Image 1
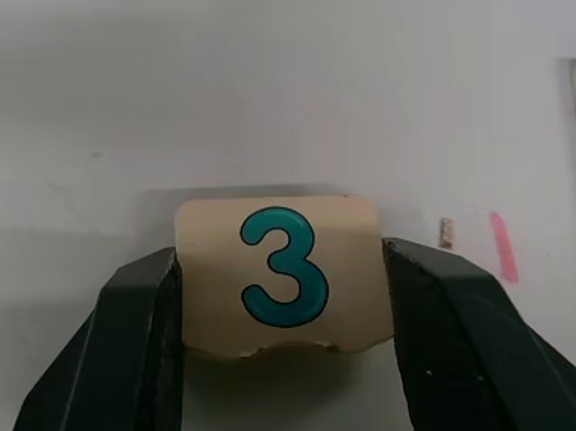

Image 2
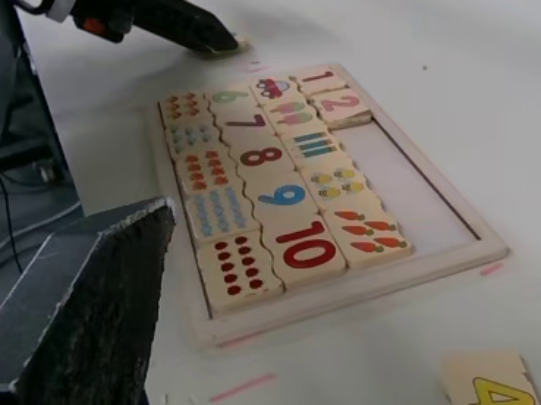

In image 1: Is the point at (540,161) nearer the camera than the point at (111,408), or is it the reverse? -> The point at (111,408).
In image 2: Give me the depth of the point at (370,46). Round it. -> About 40 centimetres.
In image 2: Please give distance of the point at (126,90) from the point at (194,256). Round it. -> About 18 centimetres.
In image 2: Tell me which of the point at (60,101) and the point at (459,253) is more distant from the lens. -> The point at (60,101).
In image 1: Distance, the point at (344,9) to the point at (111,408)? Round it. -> About 11 centimetres.
